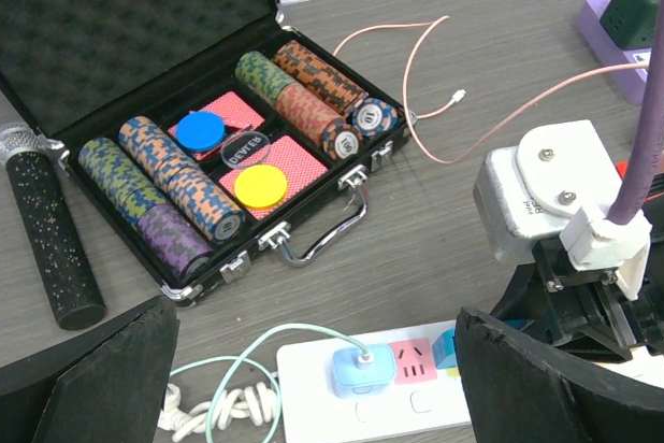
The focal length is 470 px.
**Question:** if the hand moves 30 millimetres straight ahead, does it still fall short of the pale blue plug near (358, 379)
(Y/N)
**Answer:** Y

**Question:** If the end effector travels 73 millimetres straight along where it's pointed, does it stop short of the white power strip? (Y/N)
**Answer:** N

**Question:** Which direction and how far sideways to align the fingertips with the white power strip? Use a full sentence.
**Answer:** The lateral shift required before the jaws line up with the white power strip is 72 millimetres to the right.

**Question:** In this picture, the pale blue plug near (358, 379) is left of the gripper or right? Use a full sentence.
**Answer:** To grasp the pale blue plug near (358, 379), the jaws have to slide right.

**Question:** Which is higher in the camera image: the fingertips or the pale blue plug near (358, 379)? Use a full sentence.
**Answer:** In the camera image, the fingertips appear higher than the pale blue plug near (358, 379).

